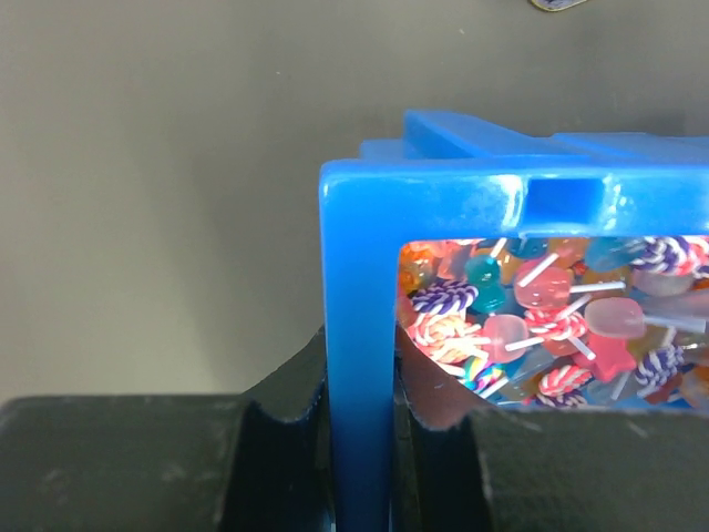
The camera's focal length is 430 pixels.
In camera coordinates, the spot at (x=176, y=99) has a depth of 197 millimetres.
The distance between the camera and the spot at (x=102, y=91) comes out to 196 millimetres.
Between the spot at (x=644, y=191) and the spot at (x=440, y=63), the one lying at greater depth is the spot at (x=440, y=63).
